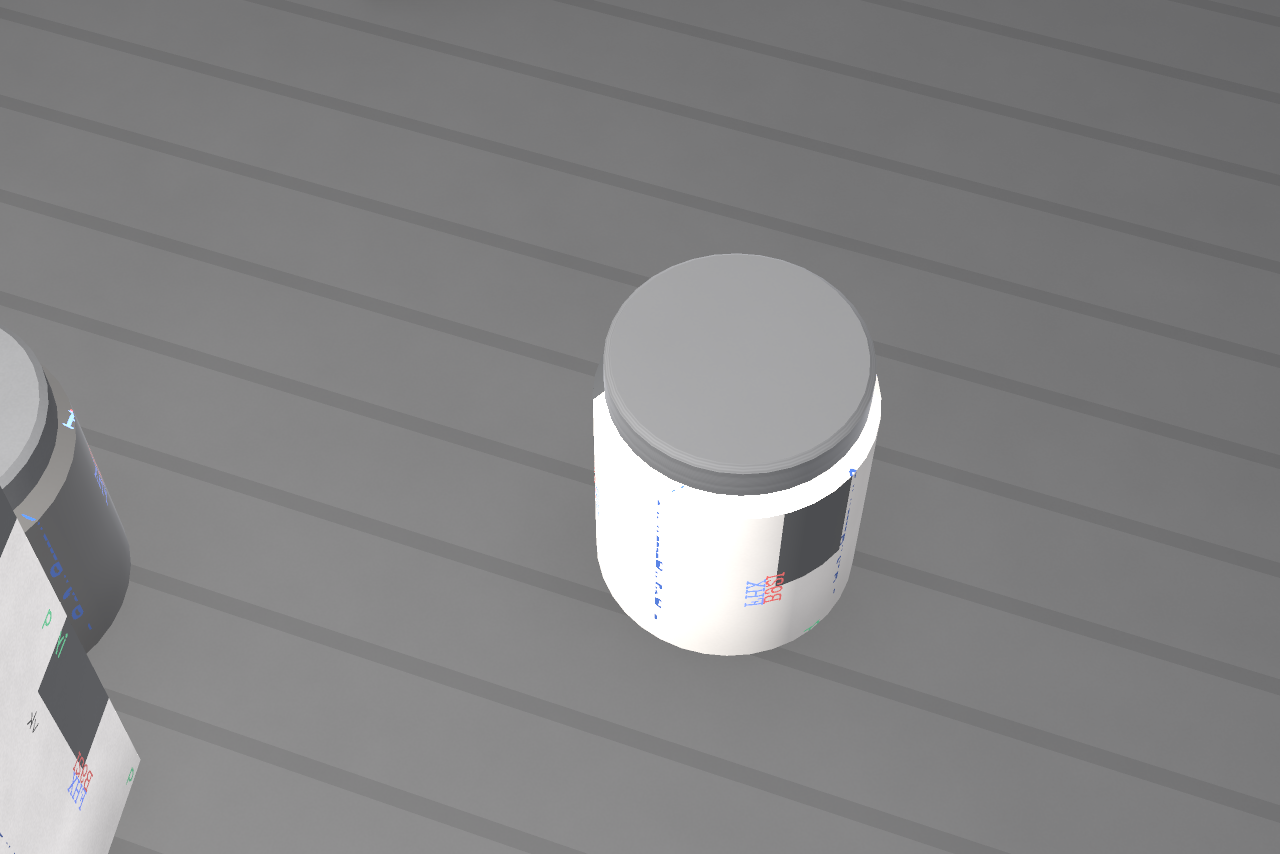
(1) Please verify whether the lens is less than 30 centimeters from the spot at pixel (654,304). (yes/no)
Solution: No.
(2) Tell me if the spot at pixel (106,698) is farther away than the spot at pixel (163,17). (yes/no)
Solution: No.
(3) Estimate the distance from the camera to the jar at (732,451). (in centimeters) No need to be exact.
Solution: 51 centimeters.
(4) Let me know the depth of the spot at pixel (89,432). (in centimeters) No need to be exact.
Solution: 64 centimeters.
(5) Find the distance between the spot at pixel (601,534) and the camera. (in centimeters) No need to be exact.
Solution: 59 centimeters.
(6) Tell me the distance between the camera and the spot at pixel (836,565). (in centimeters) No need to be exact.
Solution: 57 centimeters.
